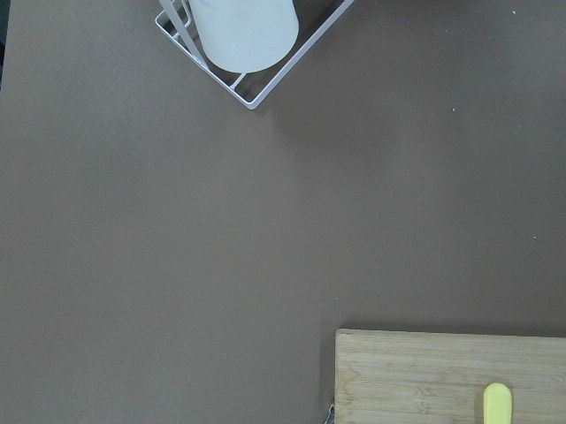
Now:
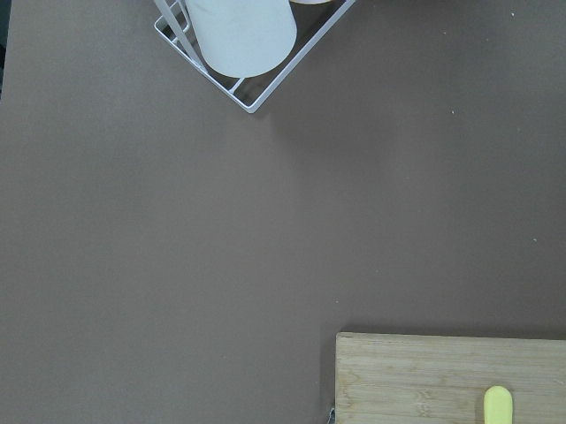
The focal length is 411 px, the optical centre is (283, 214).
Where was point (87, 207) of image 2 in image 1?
[87, 202]
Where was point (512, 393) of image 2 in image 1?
[511, 390]
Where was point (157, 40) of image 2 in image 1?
[158, 35]
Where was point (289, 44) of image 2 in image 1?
[291, 40]
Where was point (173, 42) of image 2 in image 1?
[174, 38]
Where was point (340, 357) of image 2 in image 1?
[339, 353]
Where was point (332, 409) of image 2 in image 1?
[332, 405]
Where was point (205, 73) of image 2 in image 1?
[206, 69]
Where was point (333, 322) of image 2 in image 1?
[333, 319]
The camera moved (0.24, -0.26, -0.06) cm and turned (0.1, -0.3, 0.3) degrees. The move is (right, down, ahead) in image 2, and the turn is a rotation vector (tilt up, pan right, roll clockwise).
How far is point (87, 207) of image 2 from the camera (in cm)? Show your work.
Match in image 1: (87, 202)
Lens distortion: small
Without the rotation = (87, 202) rotated by (-0.1, 0.3, -0.3) degrees = (90, 204)
Disparity in x = 90 - 87 = 3 px, too small to triangulate
Depth by eye ≈ 39.8 cm
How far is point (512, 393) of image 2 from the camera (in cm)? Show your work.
Match in image 1: (511, 390)
Lens distortion: small
Without the rotation = (511, 390) rotated by (-0.1, 0.3, -0.3) degrees = (515, 390)
Disparity in x = 515 - 512 = 3 px, too small to triangulate
Depth by eye ≈ 33.3 cm
